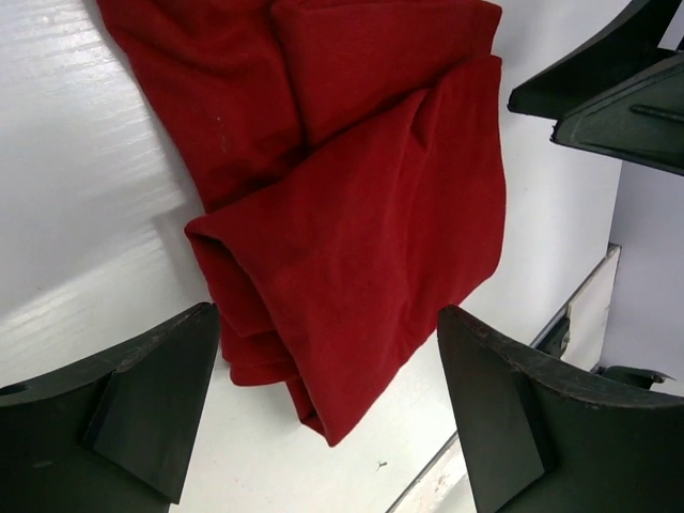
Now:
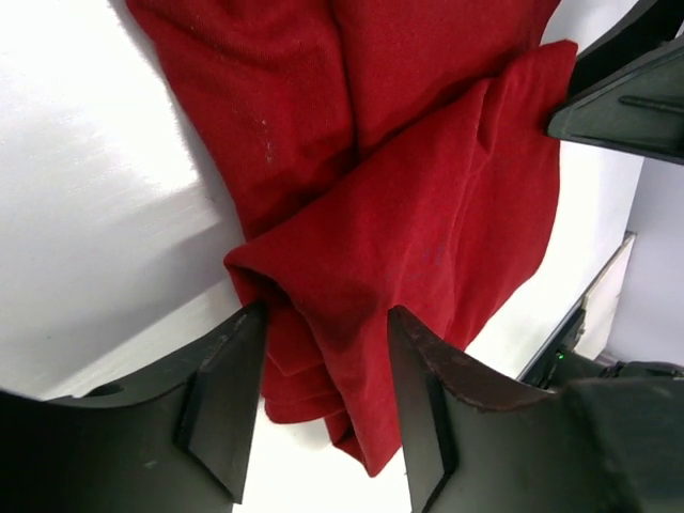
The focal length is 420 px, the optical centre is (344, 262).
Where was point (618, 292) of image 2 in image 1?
[607, 304]
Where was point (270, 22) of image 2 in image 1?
[222, 40]
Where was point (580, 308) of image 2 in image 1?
[565, 316]
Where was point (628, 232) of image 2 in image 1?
[612, 244]
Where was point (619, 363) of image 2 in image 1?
[600, 369]
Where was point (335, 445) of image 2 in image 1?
[302, 421]
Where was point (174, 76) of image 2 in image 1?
[144, 81]
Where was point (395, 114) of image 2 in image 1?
[338, 117]
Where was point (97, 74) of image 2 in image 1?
[83, 78]
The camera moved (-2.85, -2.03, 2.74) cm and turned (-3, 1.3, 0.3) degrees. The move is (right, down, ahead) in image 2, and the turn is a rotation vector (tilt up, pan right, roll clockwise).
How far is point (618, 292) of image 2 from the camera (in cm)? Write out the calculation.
Same point in image 1: (607, 304)
Lens distortion: small
With the camera's turn undone = (607, 304) rotated by (3, -1.3, -0.3) degrees = (593, 280)
Disparity in x = 593 - 618 = -25 px
Pixels from centre = 593 - 344 = 249 px
Depth = (focal length × move right - pixels from centre × move ahead) / disparity = (420 × (-2.85) - 249 × 2.74) / (-25) = (-1197 - 682.26) / (-25) = -1879.26 / (-25) = 75.2 cm
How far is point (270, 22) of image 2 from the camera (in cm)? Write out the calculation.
Same point in image 1: (222, 40)
Lens distortion: small
With the camera's turn undone = (222, 40) rotated by (3, -1.3, -0.3) degrees = (206, 10)
Disparity in x = 206 - 270 = -64 px
Pixels from centre = 206 - 344 = -138 px
Depth = (focal length × move right - pixels from centre × move ahead) / disparity = (420 × (-2.85) - (-138) × 2.74) / (-64) = (-1197 - (-378.12)) / (-64) = -818.88 / (-64) = 12.8 cm
